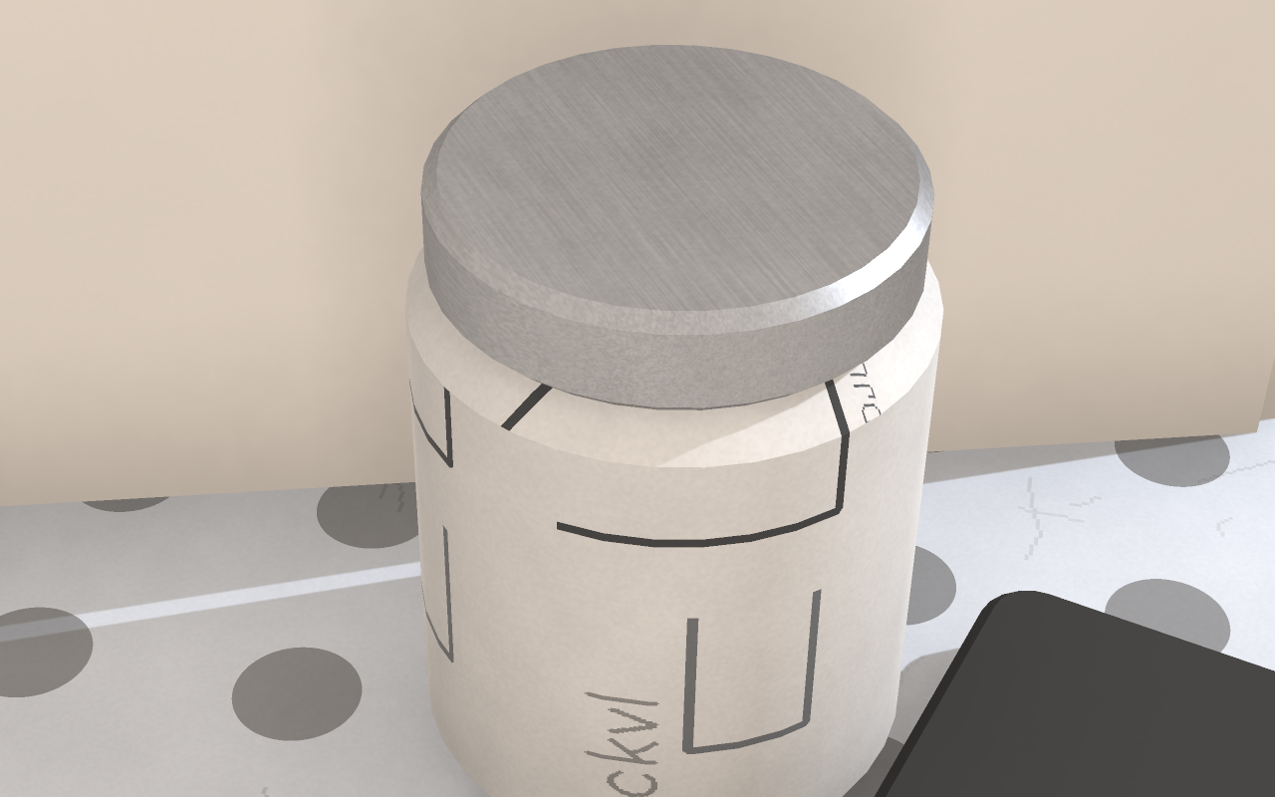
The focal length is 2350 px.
Operator: Camera distance of the jar seen at (669, 425)?
Robot: 285 millimetres.
Operator: Identify whichever of the point at (591, 416) and the point at (409, 514) lies farther from the camera.
Robot: The point at (409, 514).
Operator: How far does the point at (925, 696) lie from the point of view of this shot?
Robot: 361 millimetres.
Operator: Which would the camera see as farther away: the point at (383, 357) or the point at (805, 109)?
Robot: The point at (383, 357).
